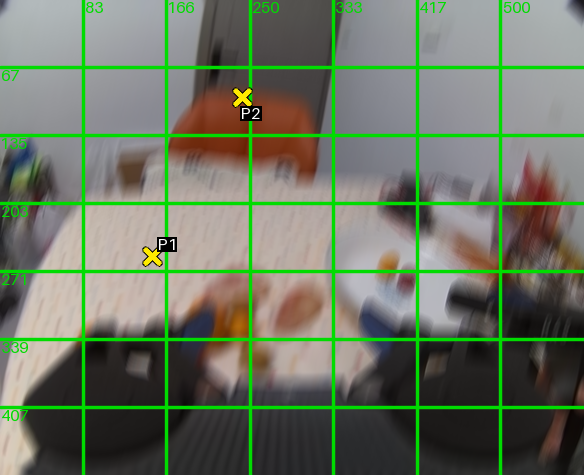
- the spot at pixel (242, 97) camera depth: 0.804 metres
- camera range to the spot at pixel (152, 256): 0.326 metres
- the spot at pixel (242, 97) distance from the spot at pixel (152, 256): 0.696 metres
